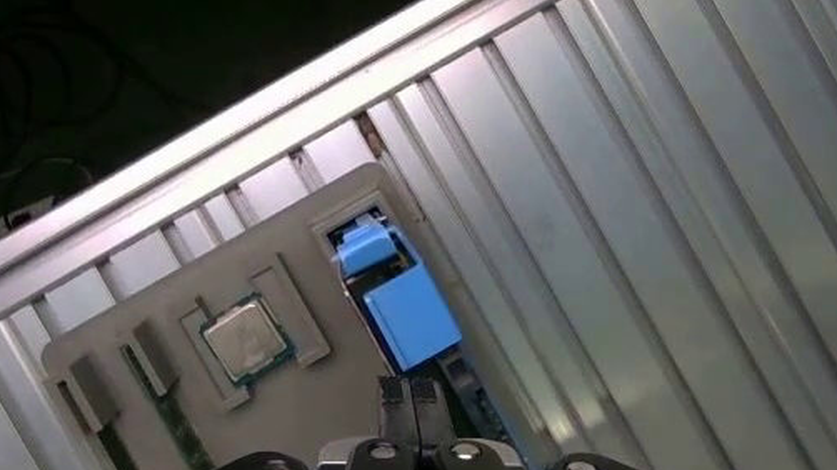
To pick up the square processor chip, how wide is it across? Close to 0.035 m.
